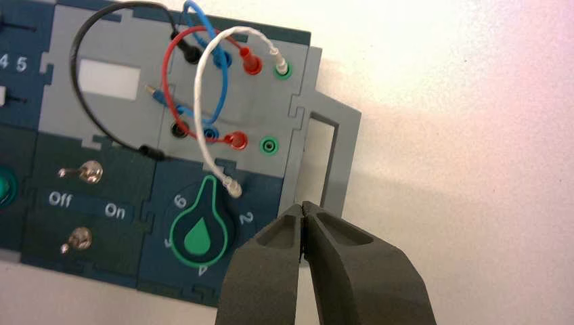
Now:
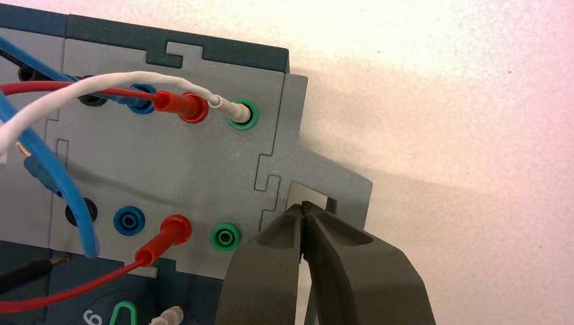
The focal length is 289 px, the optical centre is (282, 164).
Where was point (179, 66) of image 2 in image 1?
[246, 41]
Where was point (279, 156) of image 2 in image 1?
[303, 95]
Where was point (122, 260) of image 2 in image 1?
[202, 161]
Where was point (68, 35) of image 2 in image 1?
[181, 23]
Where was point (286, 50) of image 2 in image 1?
[309, 32]
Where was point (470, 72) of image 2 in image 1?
[437, 61]
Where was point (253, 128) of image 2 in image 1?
[289, 78]
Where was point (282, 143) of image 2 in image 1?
[306, 87]
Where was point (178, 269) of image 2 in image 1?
[237, 167]
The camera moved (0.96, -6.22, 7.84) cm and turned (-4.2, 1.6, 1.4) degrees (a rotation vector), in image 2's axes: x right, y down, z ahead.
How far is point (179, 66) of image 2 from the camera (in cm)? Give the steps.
In image 1: (246, 41)
Lens distortion: small
With the camera's turn undone = (246, 41) rotated by (4.2, -1.6, -1.4) degrees = (233, 16)
Disparity in x = 233 − 179 = 54 px
Pixels from centre = 233 − 282 = -49 px
Depth = (focal length × move right − pixels from centre × move ahead) ÷ disparity = (289 × 0.96 − (-49) × 7.84) ÷ 54 = (277.44 − (-384.16)) ÷ 54 = 661.6 ÷ 54 = 12.3 cm
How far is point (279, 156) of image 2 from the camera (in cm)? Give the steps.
In image 1: (303, 95)
Lens distortion: small
With the camera's turn undone = (303, 95) rotated by (4.2, -1.6, -1.4) degrees = (293, 72)
Disparity in y = 72 − 156 = -84 px
Pixels from centre = 72 − 164 = -92 px
Depth = (focal length × move down − pixels from centre × move ahead) ÷ disparity = (289 × (-6.22) − (-92) × 7.84) ÷ (-84) = (-1797.58 − (-721.28)) ÷ (-84) = -1076.3 ÷ (-84) = 12.8 cm
